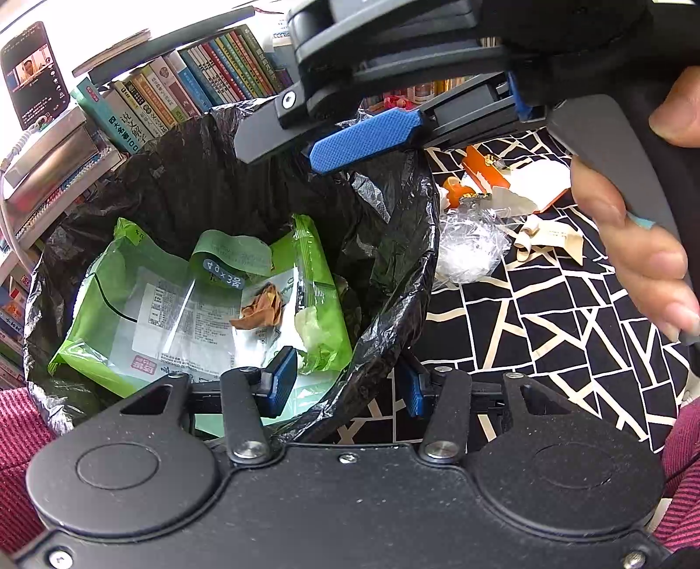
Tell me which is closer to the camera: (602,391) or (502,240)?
(602,391)

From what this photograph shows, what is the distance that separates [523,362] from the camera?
0.310 meters

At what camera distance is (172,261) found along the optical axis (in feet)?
0.966

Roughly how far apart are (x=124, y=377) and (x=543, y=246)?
1.585 ft

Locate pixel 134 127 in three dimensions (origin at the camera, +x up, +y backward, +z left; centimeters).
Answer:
(17.0, -28.6, 23.3)

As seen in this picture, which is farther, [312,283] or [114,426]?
[312,283]

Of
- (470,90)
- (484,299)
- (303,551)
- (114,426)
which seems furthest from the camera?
(484,299)

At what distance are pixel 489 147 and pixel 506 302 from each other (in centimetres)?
34.4

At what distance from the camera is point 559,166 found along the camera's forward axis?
1.353ft

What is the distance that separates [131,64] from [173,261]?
0.729 ft

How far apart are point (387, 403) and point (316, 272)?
0.500ft

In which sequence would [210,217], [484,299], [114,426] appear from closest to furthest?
[114,426], [210,217], [484,299]

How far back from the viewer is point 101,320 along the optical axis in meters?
0.202

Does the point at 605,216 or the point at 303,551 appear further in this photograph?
the point at 605,216

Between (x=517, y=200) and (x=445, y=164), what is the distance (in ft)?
0.501

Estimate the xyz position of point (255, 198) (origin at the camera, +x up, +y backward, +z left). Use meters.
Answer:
(0.074, -0.289, 0.081)

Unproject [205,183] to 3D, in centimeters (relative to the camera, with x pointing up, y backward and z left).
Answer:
(8.9, -27.6, 12.6)

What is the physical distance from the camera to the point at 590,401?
267 millimetres

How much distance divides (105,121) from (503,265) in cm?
48.4

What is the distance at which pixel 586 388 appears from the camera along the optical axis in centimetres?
27.7

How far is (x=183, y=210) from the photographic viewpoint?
28.3 centimetres

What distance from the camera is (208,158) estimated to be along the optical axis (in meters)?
0.262

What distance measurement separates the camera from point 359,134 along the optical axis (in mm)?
148
